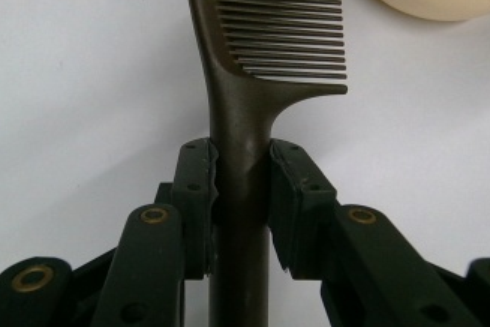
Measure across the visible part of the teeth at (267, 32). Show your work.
True span ≈ 3.8 cm
Endpoints: (225, 32), (340, 32)
Span in the image = 340 - 225 = 115 px
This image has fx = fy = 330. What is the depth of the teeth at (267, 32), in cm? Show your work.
Distance from the camera = focal length * true span / span in the image = 330 * 3.8 / 115 = 10.9 cm
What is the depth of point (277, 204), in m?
0.09
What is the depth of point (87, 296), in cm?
6.5
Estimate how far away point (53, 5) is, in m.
0.15
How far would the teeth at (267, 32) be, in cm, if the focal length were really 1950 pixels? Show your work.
Distance from the camera = focal length * true span / span in the image = 1950 * 3.8 / 115 = 64.4 cm
